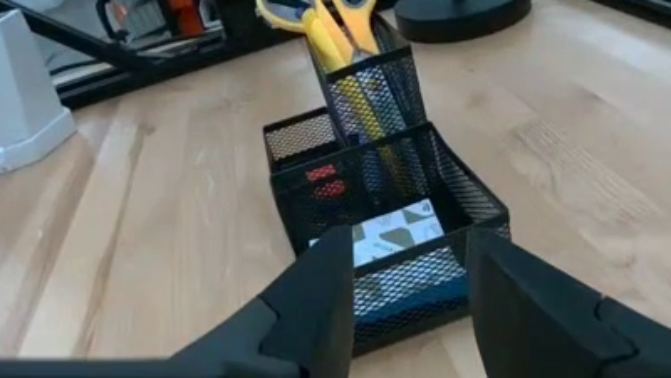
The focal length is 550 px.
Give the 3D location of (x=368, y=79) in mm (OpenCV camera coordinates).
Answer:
(19, -63, 306)

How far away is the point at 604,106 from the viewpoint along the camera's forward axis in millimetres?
384

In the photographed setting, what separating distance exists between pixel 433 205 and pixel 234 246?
0.448 ft

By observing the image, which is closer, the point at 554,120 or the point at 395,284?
the point at 395,284

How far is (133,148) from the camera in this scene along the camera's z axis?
545 millimetres

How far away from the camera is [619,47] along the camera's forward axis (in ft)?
1.476

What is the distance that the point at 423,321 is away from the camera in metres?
0.264

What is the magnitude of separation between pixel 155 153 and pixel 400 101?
0.969 ft

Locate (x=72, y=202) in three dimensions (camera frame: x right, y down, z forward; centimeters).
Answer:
(-23.0, 1.1, 48.2)

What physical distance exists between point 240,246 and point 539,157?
0.686 ft

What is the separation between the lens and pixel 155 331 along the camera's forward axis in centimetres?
32.2

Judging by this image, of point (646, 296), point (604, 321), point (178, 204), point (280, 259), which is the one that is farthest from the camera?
point (178, 204)

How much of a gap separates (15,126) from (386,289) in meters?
0.479

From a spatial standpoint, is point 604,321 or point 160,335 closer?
point 604,321

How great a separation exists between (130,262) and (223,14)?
402 mm

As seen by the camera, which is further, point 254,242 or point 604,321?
point 254,242

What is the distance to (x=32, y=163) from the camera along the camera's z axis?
58.7cm

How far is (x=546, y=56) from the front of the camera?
47.6 centimetres

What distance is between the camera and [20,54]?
0.562 metres

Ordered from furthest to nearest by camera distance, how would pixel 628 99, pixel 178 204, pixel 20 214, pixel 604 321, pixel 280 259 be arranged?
pixel 20 214, pixel 178 204, pixel 628 99, pixel 280 259, pixel 604 321

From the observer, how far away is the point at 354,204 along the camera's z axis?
1.150 ft

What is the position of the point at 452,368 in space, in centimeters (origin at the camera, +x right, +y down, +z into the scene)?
(5.3, 8.1, 24.8)

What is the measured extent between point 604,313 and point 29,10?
729 millimetres
